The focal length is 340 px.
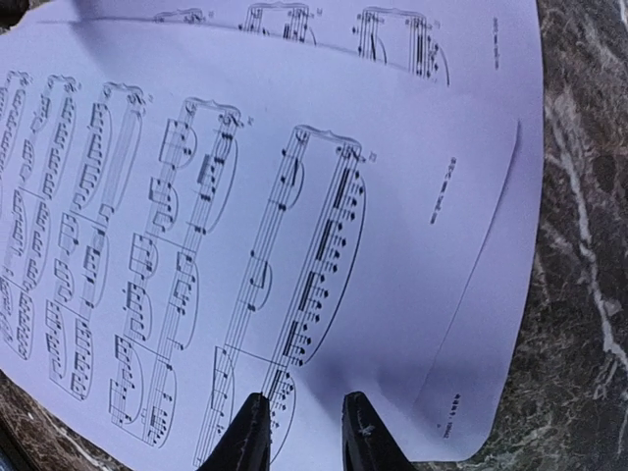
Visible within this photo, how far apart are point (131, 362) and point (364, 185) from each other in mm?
121

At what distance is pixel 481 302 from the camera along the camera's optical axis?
0.357 feet

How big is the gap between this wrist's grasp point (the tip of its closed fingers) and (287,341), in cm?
2.9

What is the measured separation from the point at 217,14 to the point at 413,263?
0.126 meters

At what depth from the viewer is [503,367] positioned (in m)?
0.108

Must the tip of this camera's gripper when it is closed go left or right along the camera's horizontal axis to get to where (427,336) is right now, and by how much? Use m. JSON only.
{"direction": "right", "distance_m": 0.044}

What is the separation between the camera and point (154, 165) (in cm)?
12.1

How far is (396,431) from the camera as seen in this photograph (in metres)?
0.116

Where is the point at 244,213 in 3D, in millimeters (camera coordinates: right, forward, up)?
(-21, 118, 8)

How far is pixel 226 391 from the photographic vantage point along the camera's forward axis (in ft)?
0.401

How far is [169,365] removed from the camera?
0.124 meters

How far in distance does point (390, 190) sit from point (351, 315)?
1.78 inches

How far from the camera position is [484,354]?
4.29 inches

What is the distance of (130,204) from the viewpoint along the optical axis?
0.123 m

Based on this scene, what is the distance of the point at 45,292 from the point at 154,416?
81 mm

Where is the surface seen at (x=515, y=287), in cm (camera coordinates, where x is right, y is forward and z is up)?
(7.7, 10.5, -1.9)

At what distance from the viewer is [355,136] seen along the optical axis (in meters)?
0.113

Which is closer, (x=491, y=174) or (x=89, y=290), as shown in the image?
(x=491, y=174)

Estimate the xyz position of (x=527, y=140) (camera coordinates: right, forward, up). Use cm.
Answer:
(8.5, 10.5, 3.6)

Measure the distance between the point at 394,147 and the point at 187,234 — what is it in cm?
8.1

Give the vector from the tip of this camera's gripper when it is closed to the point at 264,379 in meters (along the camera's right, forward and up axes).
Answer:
(-0.016, 0.027, -0.003)

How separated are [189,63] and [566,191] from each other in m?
0.159

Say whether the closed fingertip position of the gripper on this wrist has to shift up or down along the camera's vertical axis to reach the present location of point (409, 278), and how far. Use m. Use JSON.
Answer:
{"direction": "up", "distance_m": 0.037}
